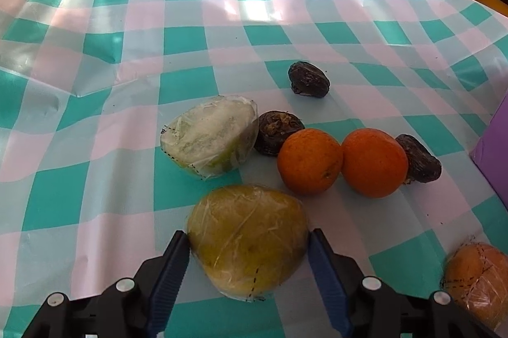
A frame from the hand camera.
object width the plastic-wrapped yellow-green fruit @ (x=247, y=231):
53 mm
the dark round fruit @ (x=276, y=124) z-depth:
161 mm
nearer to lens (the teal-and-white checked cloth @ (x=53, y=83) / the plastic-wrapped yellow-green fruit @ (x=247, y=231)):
the plastic-wrapped yellow-green fruit
